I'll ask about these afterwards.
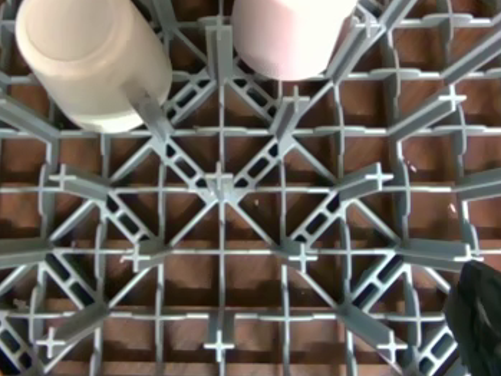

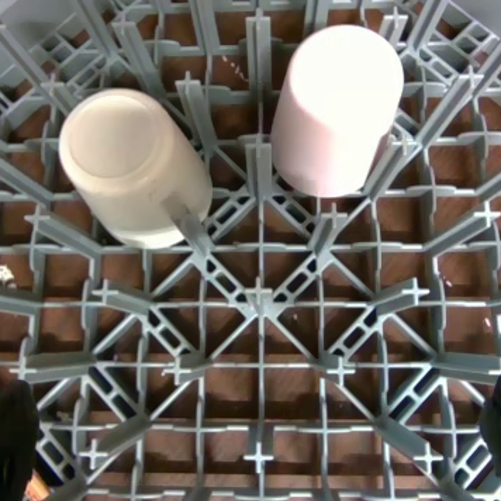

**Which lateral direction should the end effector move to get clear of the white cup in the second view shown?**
right

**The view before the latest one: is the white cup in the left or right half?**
left

